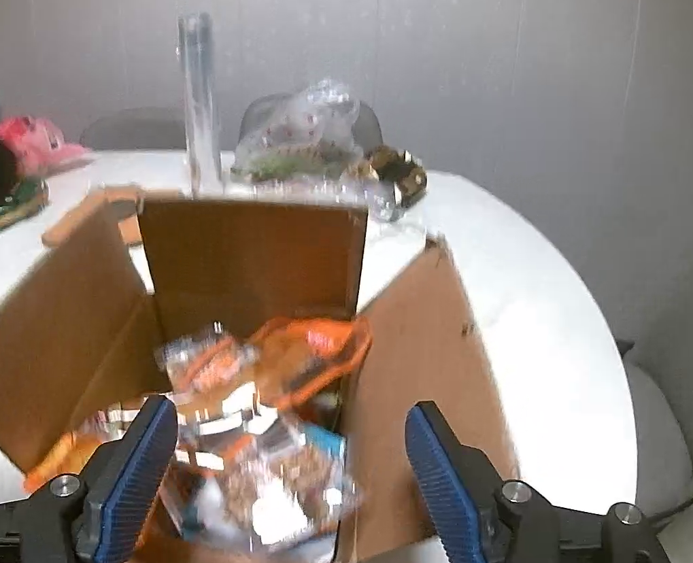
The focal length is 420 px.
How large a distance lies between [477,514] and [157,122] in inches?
46.59

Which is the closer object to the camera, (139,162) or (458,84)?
(139,162)

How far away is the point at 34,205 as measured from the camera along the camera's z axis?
57.2 centimetres

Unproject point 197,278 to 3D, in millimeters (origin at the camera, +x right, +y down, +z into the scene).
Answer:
(-91, -2, 247)

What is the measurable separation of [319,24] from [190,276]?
107.2 centimetres

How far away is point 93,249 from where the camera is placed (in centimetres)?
20.1

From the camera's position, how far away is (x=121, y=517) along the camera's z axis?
0.064 m

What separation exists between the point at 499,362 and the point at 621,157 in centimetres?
118.0

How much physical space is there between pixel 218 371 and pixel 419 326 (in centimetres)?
10.3

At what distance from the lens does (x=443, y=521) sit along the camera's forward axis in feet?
0.255

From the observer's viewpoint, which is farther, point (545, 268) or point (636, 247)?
point (636, 247)

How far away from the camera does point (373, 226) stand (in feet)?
1.897

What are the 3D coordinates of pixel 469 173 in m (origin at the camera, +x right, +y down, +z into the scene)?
(0.392, -0.338, 1.248)

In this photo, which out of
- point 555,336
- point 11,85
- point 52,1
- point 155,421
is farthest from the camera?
point 11,85

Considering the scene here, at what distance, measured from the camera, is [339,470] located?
158 millimetres

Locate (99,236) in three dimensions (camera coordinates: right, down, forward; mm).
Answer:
(-139, -27, 207)

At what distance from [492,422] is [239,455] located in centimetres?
9.8

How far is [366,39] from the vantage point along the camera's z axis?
1049 millimetres

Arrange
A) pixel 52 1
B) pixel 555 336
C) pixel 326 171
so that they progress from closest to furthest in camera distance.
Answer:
pixel 555 336, pixel 326 171, pixel 52 1

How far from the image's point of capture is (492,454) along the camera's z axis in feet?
0.395

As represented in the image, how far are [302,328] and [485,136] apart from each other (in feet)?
3.743

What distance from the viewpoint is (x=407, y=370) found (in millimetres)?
184
